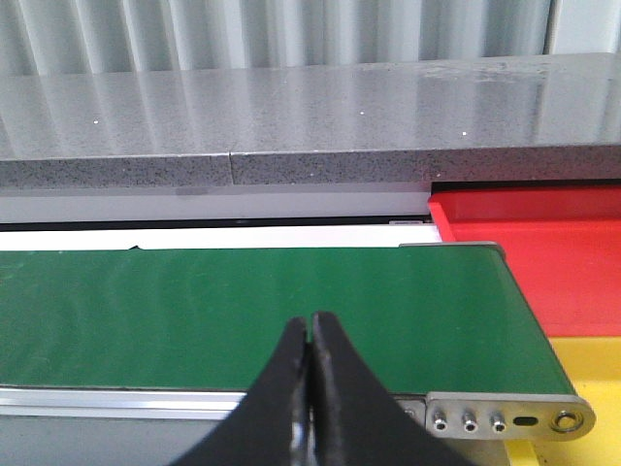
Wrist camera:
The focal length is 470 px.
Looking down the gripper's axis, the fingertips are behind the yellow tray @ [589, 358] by 16.7 centimeters.
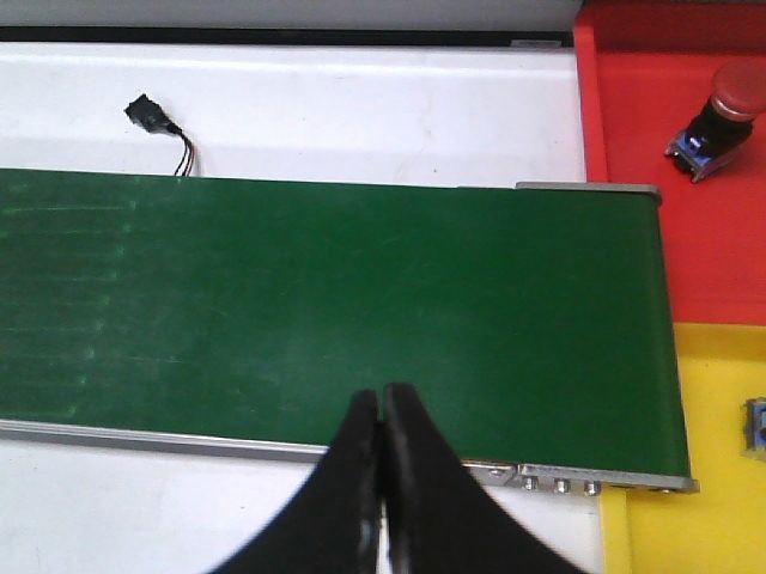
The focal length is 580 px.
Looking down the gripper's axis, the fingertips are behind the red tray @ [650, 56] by 37.2 centimeters.
